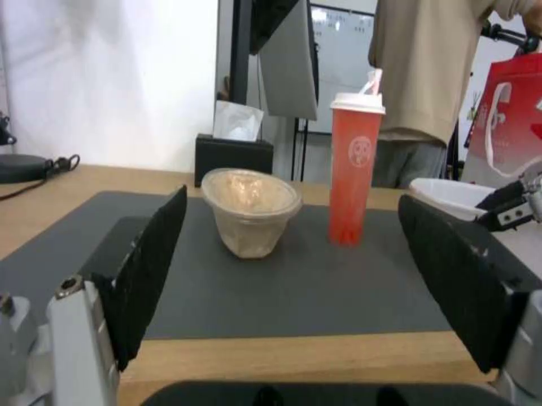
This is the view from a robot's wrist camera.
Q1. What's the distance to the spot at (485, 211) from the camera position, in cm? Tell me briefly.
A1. The camera is separated from the spot at (485, 211) by 35.7 centimetres.

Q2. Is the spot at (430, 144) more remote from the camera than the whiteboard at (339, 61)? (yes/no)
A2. No

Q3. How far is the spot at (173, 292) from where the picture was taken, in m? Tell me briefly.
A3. Along the camera's viewing axis, the spot at (173, 292) is 0.307 metres out.

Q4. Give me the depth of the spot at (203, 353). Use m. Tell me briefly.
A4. From where the picture was taken, the spot at (203, 353) is about 0.243 metres away.

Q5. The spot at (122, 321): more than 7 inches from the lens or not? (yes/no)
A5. No

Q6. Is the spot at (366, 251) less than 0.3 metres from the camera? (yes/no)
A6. No

